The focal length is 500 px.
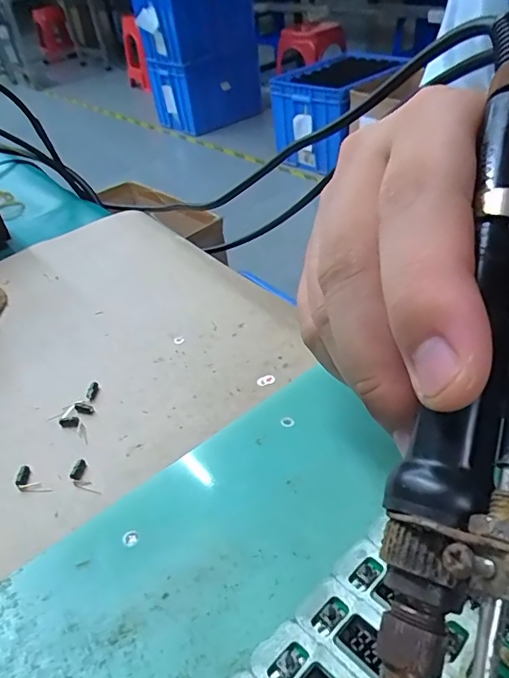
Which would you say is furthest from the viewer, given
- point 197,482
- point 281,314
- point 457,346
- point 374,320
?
point 281,314

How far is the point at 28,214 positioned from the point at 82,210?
4.6cm

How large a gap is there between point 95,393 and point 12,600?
128mm

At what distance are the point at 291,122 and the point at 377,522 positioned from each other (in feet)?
7.363

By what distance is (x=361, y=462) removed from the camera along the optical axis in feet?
0.571

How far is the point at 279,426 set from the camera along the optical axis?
19.1 centimetres

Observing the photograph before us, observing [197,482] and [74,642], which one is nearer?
[74,642]

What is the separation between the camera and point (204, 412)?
240 millimetres

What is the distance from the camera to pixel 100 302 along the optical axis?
32.0 centimetres

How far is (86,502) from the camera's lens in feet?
0.685

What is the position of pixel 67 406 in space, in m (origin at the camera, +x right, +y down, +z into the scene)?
(-0.093, 0.034, 0.251)

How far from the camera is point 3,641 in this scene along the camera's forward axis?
128 millimetres

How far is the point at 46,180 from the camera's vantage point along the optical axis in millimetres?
516

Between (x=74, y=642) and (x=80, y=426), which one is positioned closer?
(x=74, y=642)

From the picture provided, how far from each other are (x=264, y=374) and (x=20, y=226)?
30.8cm

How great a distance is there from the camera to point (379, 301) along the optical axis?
0.121 m

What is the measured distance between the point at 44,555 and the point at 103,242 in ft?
0.909

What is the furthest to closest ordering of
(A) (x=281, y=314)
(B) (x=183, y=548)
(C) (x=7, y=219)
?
(C) (x=7, y=219), (A) (x=281, y=314), (B) (x=183, y=548)

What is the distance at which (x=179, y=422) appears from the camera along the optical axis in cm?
23.6

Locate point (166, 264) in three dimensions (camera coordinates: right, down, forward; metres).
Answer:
(-0.061, -0.052, 0.352)

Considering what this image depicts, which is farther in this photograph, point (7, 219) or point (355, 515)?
point (7, 219)

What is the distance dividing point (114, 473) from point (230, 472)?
0.230ft

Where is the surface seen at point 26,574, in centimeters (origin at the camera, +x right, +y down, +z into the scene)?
(-6.5, 6.7, 14.3)
